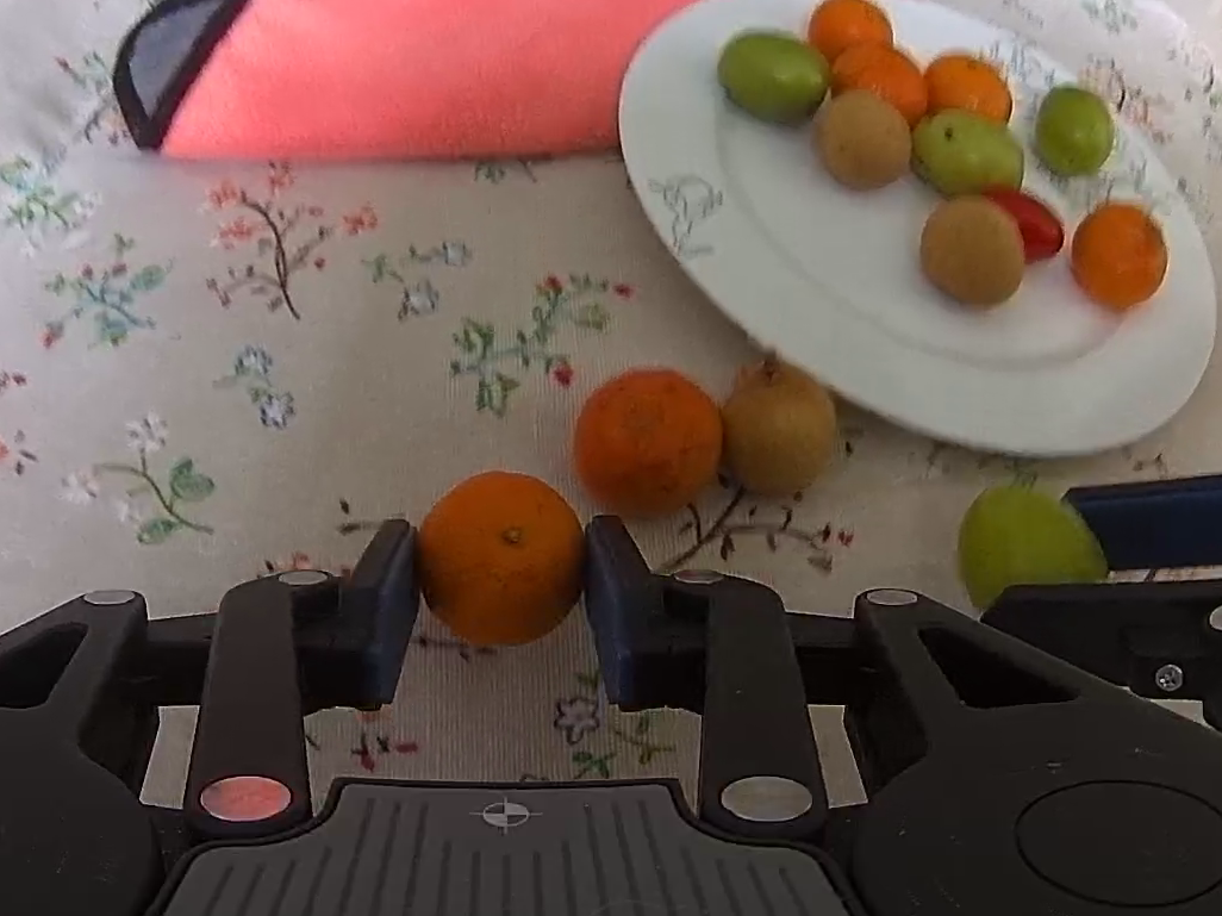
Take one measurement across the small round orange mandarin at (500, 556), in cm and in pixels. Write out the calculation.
Real size: about 2.9 cm
Endpoints: (500, 471), (500, 643)
Size in pixels = 643 - 471 = 172 px
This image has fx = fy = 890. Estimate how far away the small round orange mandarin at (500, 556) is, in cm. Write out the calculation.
Depth = focal length * real size / size in pixels = 890 * 2.9 / 172 = 15.0 cm
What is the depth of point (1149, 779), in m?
0.05
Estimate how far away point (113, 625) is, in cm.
8.9
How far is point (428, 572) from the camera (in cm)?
14.2
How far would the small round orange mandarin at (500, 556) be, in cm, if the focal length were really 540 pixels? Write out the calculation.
Depth = focal length * real size / size in pixels = 540 * 2.9 / 172 = 9.1 cm
